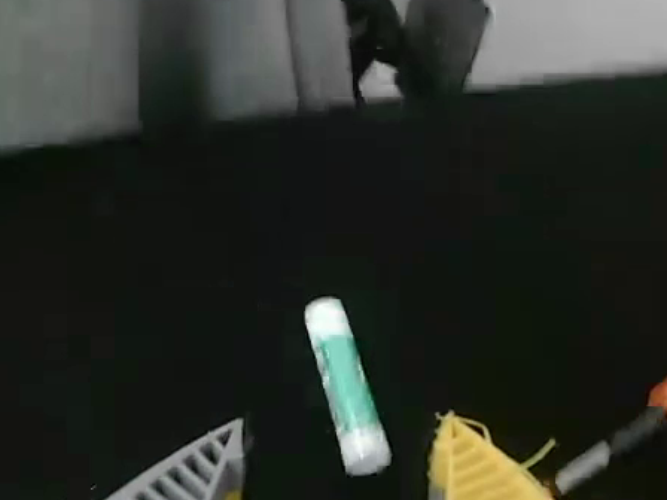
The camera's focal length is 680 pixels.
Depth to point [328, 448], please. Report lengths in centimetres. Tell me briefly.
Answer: Roughly 30.1cm.
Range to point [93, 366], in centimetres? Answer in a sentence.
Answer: The camera is 31.2cm from point [93, 366].
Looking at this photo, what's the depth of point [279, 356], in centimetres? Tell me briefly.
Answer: 32.6cm or so.
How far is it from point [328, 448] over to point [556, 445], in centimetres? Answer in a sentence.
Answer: The distance is about 10.4cm.
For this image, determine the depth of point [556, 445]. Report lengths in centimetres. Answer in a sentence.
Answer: I'd say 31.5cm.
